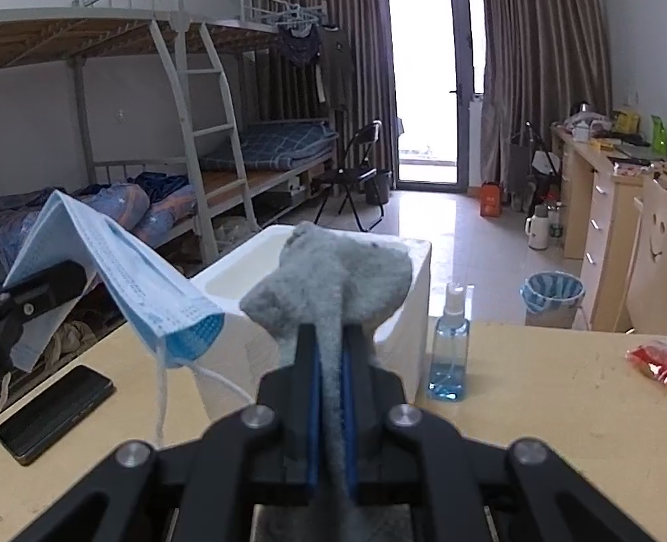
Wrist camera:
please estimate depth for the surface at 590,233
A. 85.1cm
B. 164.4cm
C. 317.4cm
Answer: B
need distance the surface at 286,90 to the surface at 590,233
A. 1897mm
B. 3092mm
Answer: B
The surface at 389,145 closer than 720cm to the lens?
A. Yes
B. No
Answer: A
